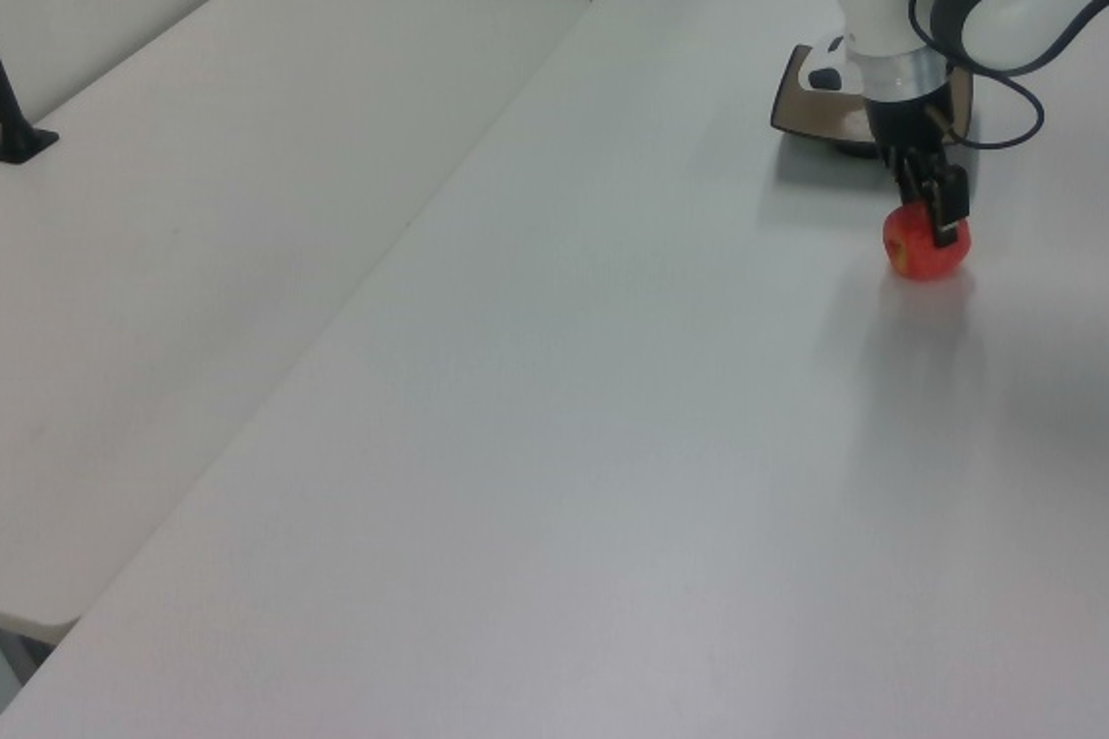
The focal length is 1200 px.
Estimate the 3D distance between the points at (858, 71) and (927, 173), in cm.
12.4
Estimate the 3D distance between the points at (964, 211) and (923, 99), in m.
0.11
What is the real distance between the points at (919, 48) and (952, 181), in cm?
13.0
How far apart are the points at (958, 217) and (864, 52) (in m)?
0.19
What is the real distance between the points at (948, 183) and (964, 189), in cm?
2.0
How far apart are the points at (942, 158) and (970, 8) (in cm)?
22.2
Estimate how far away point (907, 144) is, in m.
1.06
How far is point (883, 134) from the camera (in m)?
1.07
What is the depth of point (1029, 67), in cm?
89.7
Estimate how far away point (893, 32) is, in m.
0.99
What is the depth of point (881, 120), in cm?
106.0
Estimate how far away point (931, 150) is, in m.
1.06
